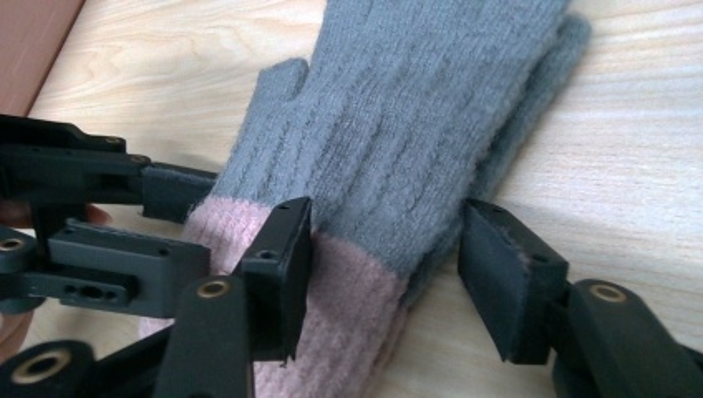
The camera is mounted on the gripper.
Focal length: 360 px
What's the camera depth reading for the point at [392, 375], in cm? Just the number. 10.9
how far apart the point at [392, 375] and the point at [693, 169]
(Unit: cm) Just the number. 9.6
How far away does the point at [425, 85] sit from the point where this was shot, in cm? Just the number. 9.9
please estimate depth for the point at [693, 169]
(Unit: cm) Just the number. 8.8
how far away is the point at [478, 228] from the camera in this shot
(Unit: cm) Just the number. 8.2
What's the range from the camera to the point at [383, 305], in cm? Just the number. 10.4
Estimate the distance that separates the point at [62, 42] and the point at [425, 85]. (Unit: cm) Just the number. 39.8
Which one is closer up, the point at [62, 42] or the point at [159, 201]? point at [159, 201]
